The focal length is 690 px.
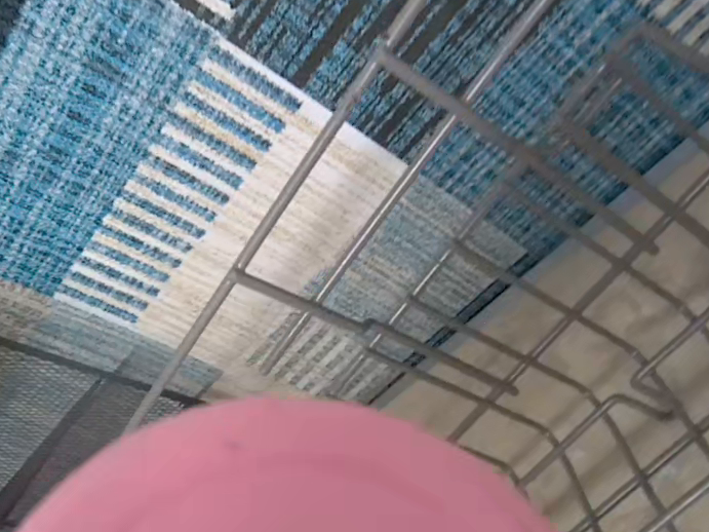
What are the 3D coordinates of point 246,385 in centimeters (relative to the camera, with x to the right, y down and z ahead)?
(-9.0, 9.1, 55.1)

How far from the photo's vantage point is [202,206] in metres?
0.43

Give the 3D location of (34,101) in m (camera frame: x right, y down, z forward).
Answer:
(-0.177, -0.085, 0.366)

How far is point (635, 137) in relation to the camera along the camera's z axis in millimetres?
455

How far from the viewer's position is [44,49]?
350 millimetres

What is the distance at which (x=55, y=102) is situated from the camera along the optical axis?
36.9 centimetres

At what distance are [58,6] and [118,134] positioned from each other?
74 millimetres

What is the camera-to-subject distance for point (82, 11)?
1.123 ft

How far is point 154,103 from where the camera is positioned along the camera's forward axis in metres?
0.38

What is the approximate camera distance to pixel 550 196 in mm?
474

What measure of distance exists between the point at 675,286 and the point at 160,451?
385 mm

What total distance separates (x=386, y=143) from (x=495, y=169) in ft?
0.25

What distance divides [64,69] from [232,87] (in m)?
0.09

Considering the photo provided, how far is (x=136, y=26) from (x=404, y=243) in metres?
0.22

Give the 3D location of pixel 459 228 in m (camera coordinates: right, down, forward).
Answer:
(0.067, -0.022, 0.479)

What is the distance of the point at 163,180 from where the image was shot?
0.42 metres

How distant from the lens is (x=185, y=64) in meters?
0.37

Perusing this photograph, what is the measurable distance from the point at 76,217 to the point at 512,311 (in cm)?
29.3
